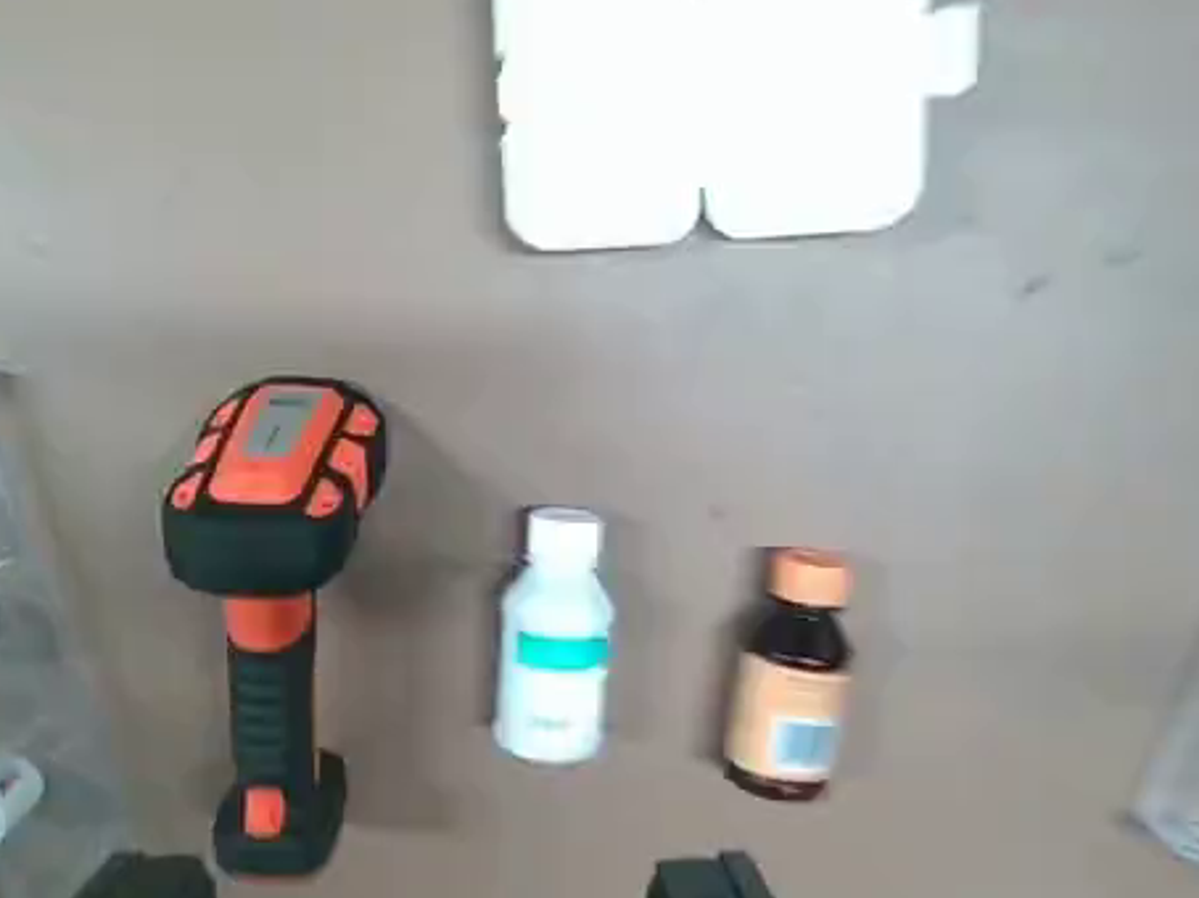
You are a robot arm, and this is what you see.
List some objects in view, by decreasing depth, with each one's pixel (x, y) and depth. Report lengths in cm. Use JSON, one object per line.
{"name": "brown bottle", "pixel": [790, 693], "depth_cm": 40.8}
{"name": "white bottle", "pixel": [558, 616], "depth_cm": 40.6}
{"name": "orange black barcode scanner", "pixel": [275, 489], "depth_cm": 35.2}

